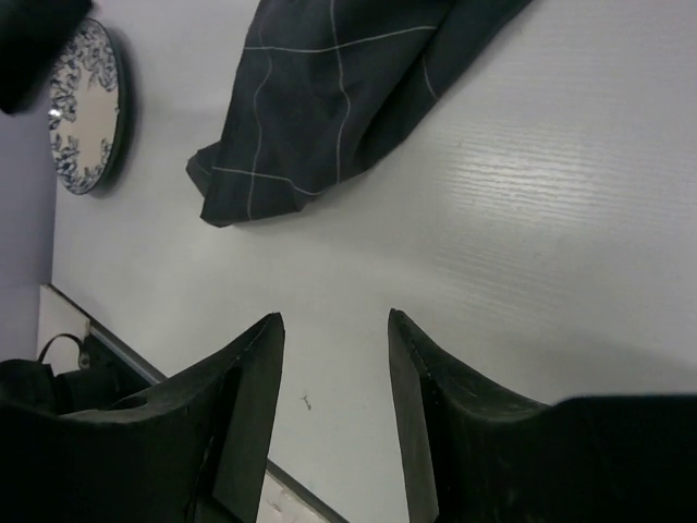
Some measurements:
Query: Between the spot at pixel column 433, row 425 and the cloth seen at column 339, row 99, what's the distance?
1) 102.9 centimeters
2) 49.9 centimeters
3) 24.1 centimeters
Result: 3) 24.1 centimeters
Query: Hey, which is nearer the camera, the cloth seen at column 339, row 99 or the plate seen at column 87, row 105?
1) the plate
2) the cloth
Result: 2) the cloth
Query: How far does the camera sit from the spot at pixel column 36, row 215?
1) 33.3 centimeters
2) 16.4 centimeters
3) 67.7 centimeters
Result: 3) 67.7 centimeters
